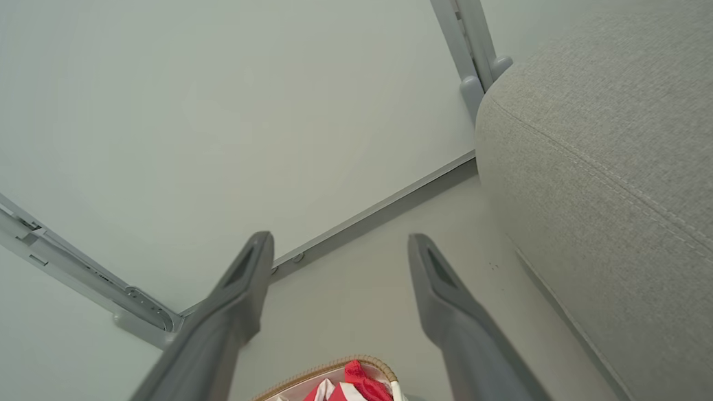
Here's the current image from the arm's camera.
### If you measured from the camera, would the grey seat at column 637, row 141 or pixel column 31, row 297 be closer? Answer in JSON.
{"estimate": "grey seat at column 637, row 141"}

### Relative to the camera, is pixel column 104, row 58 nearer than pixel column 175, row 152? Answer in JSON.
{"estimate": true}

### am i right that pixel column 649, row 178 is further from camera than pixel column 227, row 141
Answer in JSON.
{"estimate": false}

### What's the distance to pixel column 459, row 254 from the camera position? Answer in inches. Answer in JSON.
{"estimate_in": 27.1}

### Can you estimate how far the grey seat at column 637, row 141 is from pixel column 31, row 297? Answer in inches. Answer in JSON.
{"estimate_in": 37.0}

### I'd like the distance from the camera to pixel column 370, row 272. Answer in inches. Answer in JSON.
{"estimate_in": 30.6}

